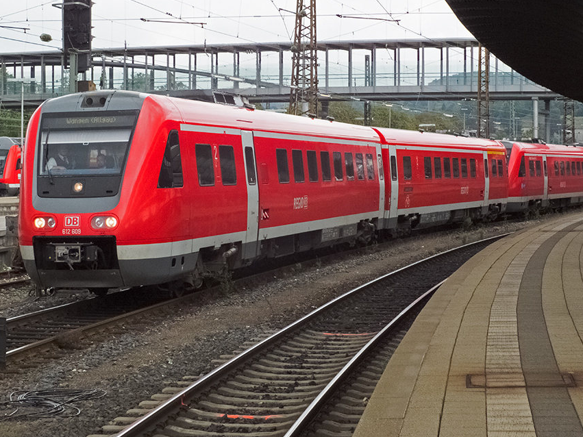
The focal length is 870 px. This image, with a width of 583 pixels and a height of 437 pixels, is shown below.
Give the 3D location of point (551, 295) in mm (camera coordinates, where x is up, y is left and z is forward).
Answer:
(-977, -3292, 11128)

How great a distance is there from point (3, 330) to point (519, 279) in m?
8.20

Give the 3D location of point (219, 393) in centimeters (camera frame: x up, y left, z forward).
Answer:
(-155, 64, 777)

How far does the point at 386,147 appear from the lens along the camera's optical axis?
21.9 m

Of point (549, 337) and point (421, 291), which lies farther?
point (421, 291)

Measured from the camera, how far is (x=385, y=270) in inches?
694

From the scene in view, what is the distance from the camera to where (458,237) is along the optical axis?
83.6ft

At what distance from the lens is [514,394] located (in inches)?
241

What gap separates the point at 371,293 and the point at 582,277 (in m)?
3.25

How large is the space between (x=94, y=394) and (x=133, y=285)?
3.78m

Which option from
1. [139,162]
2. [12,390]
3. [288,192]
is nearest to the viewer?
[12,390]

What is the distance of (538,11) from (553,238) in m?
9.90

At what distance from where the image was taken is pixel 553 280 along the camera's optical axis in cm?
1269

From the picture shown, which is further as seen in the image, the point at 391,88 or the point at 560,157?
the point at 391,88

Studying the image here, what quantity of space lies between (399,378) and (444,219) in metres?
20.4

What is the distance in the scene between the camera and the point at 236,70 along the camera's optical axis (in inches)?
2744

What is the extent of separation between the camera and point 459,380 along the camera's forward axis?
664cm

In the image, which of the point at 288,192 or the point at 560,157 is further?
the point at 560,157

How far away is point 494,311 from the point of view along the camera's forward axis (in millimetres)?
9946

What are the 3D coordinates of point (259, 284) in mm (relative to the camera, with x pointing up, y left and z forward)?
(-1139, 555, 15110)

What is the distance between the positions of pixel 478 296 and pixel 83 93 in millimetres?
5951

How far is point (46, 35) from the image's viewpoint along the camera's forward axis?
83.5ft

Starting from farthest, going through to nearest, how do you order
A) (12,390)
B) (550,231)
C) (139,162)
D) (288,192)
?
(550,231) > (288,192) > (139,162) > (12,390)
